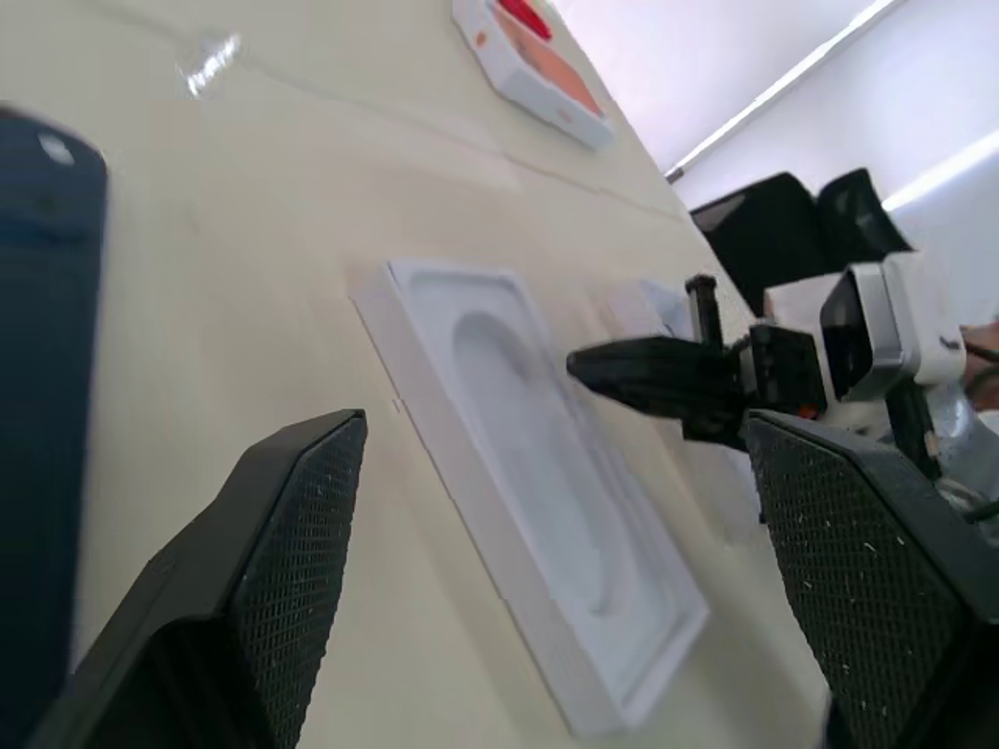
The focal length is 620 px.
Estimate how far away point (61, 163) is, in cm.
15.8
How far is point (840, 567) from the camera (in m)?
0.075
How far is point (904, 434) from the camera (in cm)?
21.7
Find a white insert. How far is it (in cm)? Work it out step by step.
Pixel: (609, 607)
Opposite edges: (425, 262), (656, 700)
Size in the image = √((656 - 425)² + (700 - 262)²) = 495 px
True size ≈ 18.3 cm
Depth = focal length · true size / size in the image = 620 · 18.3 / 495 = 22.9 cm
